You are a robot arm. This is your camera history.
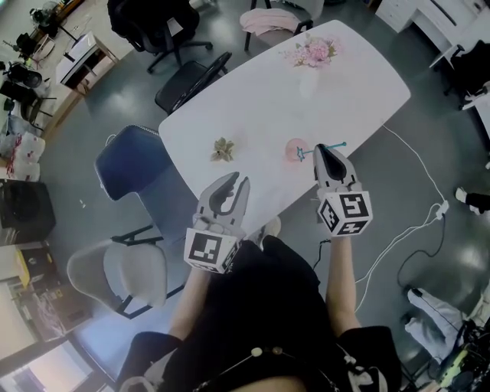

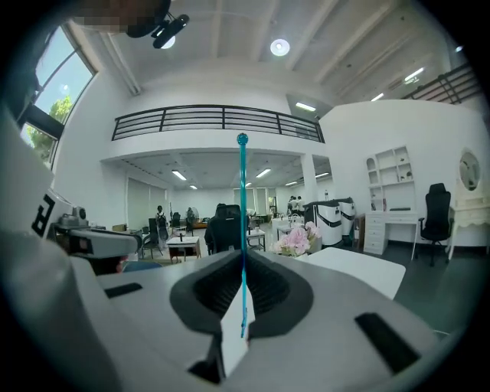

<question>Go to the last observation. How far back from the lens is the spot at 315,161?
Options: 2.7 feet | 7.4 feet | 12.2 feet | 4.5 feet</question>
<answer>12.2 feet</answer>
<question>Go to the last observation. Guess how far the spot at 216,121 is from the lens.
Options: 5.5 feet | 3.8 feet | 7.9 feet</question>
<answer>7.9 feet</answer>
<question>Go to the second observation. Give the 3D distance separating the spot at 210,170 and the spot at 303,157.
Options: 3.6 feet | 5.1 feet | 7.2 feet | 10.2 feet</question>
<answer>10.2 feet</answer>
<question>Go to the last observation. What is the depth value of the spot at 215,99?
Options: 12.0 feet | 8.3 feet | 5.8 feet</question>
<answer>8.3 feet</answer>
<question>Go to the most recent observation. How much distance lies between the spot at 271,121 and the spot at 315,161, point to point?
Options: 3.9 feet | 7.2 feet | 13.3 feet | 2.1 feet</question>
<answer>7.2 feet</answer>
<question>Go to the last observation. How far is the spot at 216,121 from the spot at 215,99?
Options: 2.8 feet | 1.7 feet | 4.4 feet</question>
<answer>2.8 feet</answer>
